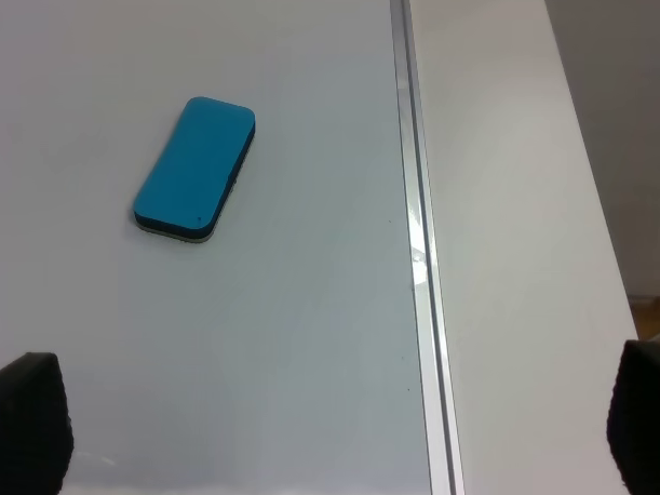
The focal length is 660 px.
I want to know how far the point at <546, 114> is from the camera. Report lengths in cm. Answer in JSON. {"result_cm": 55}
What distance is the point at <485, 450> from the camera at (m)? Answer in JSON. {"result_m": 0.36}
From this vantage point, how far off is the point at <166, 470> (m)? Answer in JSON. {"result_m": 0.33}
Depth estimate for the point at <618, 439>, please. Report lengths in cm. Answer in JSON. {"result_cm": 12}
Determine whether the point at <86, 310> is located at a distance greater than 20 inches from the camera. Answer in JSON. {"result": false}
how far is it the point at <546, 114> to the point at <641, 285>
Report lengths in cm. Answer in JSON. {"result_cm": 107}
